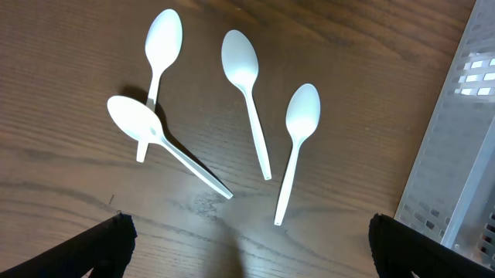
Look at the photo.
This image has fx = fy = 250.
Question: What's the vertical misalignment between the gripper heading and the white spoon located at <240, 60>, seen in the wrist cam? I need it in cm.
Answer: Up: 3.0 cm.

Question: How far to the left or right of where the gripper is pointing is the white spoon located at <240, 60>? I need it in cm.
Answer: Left: 0.9 cm.

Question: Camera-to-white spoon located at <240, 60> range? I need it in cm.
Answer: Approximately 26.6 cm.

